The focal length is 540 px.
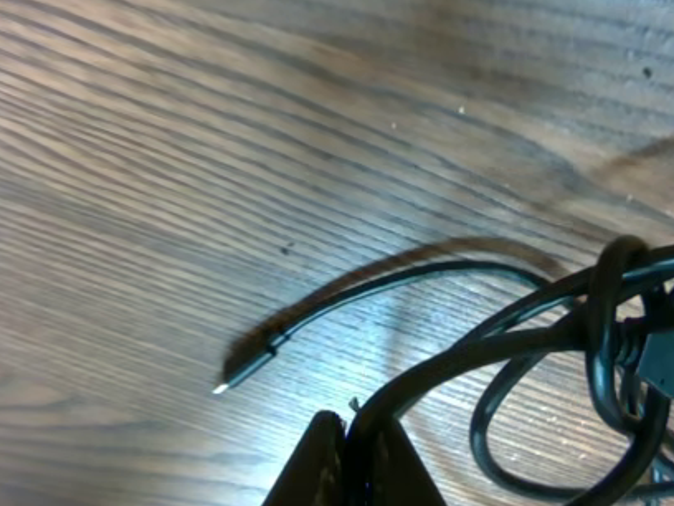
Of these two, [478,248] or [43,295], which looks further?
[43,295]

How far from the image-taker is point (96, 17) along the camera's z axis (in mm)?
155

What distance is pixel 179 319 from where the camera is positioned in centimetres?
20.1

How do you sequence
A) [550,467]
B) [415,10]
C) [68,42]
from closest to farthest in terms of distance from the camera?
[415,10]
[68,42]
[550,467]

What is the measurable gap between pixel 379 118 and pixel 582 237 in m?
0.071

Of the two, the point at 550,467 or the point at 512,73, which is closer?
the point at 512,73

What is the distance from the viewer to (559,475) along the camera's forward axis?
0.203m

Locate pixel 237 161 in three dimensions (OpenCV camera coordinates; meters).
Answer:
(-0.031, -0.028, 0.167)

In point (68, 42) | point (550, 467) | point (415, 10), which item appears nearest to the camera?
point (415, 10)

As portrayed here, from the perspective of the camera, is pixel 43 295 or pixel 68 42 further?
pixel 43 295

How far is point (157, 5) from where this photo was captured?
0.150 m

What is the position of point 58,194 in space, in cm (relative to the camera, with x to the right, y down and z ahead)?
(-9.4, -2.0, 18.5)

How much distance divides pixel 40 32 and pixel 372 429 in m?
0.150

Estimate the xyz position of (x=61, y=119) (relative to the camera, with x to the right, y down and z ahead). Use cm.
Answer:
(-8.6, -4.2, 17.2)

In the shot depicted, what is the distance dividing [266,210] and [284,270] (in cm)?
2.2

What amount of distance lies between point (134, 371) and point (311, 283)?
0.287 feet

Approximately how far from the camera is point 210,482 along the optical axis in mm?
241

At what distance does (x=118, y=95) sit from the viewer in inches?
6.46

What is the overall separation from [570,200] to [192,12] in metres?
0.119

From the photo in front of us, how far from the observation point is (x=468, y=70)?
0.142 metres

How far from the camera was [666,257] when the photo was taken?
0.102 metres

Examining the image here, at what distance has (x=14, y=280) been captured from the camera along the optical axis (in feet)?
0.676

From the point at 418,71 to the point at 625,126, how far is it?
0.058 metres
